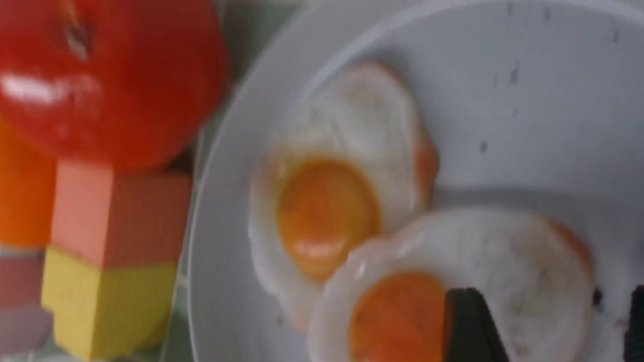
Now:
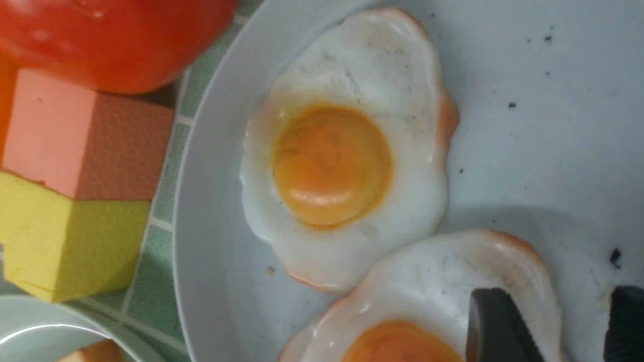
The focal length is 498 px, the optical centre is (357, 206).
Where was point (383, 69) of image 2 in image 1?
[364, 122]
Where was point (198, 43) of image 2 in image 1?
[196, 119]
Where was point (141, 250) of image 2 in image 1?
[171, 309]
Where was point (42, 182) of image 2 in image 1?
[78, 254]
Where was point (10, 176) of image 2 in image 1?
[55, 251]
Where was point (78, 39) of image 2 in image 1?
[87, 130]
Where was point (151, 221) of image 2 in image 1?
[177, 282]
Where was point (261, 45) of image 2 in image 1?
[256, 113]
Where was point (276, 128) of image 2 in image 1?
[275, 186]
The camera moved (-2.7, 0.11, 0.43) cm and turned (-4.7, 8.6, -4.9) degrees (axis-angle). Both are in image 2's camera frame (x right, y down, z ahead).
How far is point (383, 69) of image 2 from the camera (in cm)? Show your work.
Match in image 1: (364, 122)
Lens distortion: small
Without the rotation = (364, 122) rotated by (4.7, -8.6, 4.9) degrees = (298, 76)
Disparity in x = 298 - 383 = -85 px
Pixels from centre = 298 - 357 = -59 px
Depth = (focal length × move right - pixels from centre × move ahead) / disparity = (498 × (-2.7) - (-59) × 0.43) / (-85) = (-1344.6 - (-25.37)) / (-85) = -1319.23 / (-85) = 15.5 cm
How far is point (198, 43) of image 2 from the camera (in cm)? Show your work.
Match in image 1: (196, 119)
Lens distortion: small
Without the rotation = (196, 119) rotated by (4.7, -8.6, 4.9) degrees = (115, 51)
Disparity in x = 115 - 198 = -83 px
Pixels from centre = 115 - 357 = -242 px
Depth = (focal length × move right - pixels from centre × move ahead) / disparity = (498 × (-2.7) - (-242) × 0.43) / (-83) = (-1344.6 - (-104.06)) / (-83) = -1240.54 / (-83) = 14.9 cm
